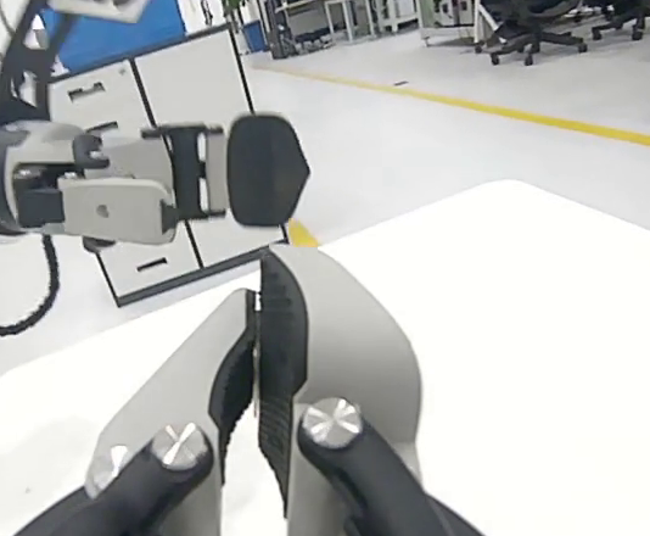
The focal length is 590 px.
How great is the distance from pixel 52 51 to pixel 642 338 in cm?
38.3

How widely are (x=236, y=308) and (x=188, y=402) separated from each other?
0.030 meters

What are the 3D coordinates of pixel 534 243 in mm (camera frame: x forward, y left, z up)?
(532, -181, 24)

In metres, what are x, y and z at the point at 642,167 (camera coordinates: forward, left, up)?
(2.285, -1.146, 0.369)

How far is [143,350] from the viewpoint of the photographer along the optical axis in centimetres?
52.6

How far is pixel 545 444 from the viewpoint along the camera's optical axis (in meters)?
0.329

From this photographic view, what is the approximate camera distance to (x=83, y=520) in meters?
0.070

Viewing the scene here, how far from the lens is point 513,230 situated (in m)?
0.559

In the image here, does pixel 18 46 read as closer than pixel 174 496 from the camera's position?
No

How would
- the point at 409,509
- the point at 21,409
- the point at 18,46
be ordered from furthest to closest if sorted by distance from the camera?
the point at 21,409 → the point at 18,46 → the point at 409,509

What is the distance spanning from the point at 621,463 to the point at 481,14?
4679 mm

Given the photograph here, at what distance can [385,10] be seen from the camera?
587.9 cm

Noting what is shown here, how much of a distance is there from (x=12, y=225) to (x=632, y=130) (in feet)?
9.222

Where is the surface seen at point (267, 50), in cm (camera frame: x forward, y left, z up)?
(616.5, 55.9, 232.3)

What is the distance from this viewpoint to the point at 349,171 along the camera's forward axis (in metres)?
3.101

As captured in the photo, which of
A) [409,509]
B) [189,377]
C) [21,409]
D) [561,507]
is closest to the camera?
[409,509]

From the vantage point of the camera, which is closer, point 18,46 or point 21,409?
point 18,46

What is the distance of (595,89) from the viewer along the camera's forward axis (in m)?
3.223

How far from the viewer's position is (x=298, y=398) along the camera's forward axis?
9.8 cm

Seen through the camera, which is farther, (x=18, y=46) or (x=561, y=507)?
(x=561, y=507)

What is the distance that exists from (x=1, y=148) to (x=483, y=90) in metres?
3.886

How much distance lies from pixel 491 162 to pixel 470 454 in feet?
8.396

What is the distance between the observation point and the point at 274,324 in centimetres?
11.5
